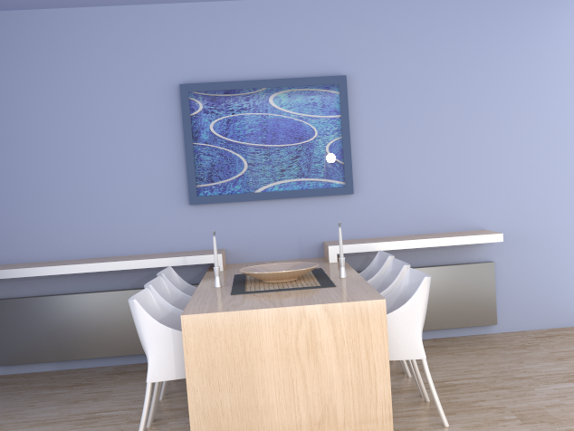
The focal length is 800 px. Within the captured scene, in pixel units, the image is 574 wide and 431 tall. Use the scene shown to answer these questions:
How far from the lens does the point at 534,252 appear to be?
631 cm

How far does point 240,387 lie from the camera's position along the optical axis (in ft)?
12.9

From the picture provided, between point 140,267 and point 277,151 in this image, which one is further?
point 277,151

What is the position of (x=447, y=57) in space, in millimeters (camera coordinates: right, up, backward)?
(1247, 1224, -6229)

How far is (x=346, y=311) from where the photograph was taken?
3.92 metres

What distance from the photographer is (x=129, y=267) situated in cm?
576

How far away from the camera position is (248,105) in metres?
6.13

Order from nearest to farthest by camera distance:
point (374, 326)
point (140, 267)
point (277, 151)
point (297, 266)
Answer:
point (374, 326), point (297, 266), point (140, 267), point (277, 151)

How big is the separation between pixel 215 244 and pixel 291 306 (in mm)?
1077

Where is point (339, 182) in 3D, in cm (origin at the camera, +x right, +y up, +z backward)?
(41, 25, -617)

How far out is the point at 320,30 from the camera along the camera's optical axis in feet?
20.3

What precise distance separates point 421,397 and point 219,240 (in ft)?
7.26

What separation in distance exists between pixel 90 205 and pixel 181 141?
83cm

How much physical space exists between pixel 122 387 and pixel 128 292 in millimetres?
858

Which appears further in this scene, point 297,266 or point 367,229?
point 367,229

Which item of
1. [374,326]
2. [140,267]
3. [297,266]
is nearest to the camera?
[374,326]

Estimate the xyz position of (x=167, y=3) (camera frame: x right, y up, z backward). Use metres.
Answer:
(-0.88, 1.57, -6.13)

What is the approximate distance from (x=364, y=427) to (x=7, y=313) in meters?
3.30

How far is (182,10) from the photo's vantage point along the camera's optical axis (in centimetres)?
615

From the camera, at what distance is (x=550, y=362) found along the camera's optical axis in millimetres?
5249

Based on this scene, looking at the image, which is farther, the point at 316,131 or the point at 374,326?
the point at 316,131

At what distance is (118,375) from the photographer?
589 cm

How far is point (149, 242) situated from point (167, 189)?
0.42m
